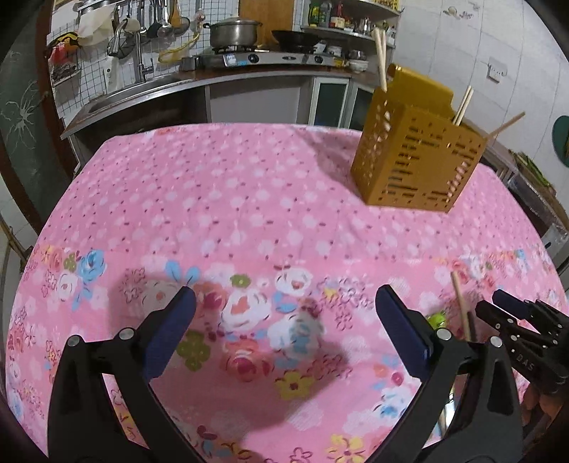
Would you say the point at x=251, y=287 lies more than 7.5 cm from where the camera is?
yes
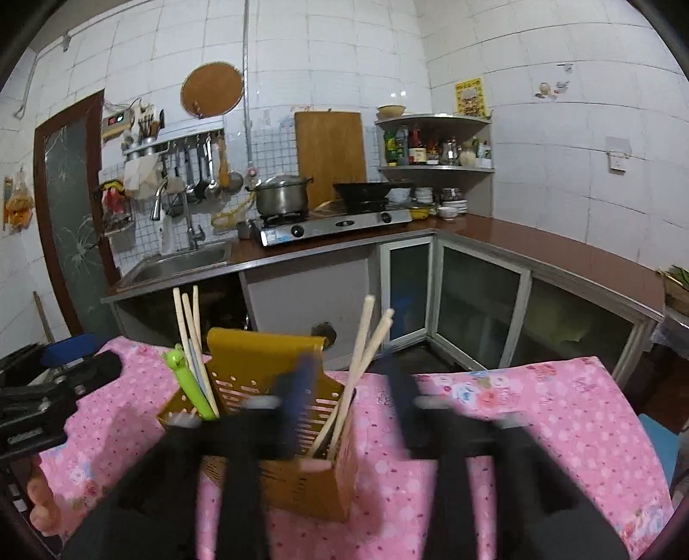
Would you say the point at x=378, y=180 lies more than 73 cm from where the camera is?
yes
